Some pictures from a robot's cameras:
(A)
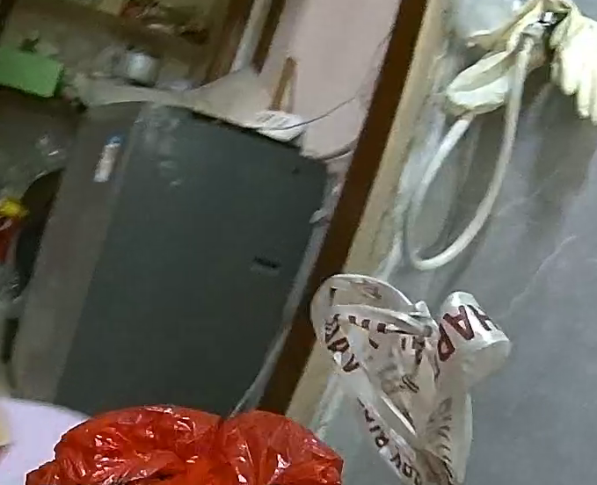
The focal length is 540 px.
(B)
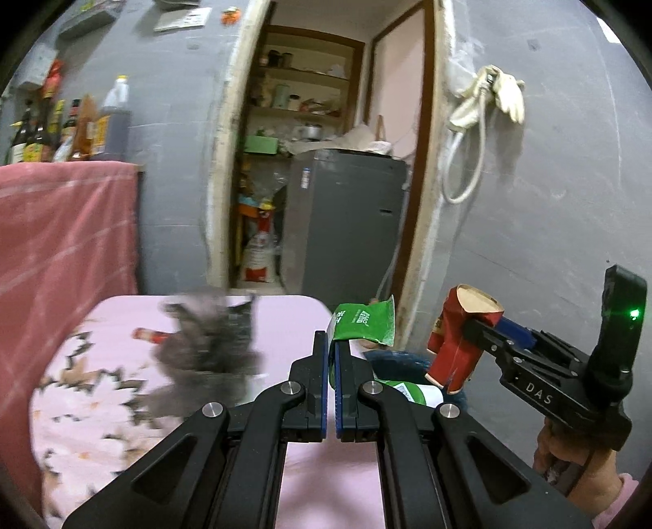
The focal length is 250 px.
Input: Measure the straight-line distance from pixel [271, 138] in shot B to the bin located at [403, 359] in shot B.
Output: 1.65 m.
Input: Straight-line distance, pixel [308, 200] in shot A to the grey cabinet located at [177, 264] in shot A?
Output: 0.36 m.
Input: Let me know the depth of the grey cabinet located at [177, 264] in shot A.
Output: 1.12 m.
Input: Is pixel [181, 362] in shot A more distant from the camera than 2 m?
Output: No.
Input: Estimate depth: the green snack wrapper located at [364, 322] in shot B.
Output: 0.13 m.
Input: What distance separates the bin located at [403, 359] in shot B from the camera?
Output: 0.51 m.
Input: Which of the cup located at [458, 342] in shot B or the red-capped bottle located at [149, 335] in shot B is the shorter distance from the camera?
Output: The cup.
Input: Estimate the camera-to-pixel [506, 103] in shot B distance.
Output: 0.44 m.
